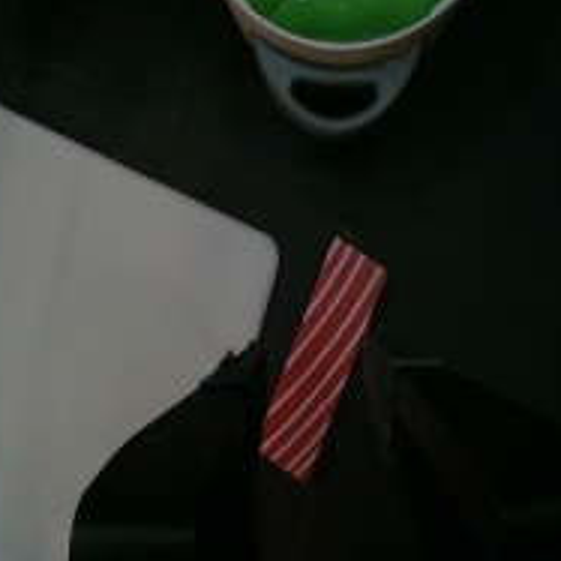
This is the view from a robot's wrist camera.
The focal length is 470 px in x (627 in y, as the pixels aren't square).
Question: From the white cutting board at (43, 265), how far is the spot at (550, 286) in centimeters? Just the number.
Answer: 22.4

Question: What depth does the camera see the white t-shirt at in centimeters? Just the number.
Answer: Not in the image.

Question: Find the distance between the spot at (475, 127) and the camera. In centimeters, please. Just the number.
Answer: 20.0

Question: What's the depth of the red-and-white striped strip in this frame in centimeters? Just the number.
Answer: 19.9

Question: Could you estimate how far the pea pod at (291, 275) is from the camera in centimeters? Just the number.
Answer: Not in this picture.

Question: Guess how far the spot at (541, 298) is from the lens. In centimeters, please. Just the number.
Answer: 19.2

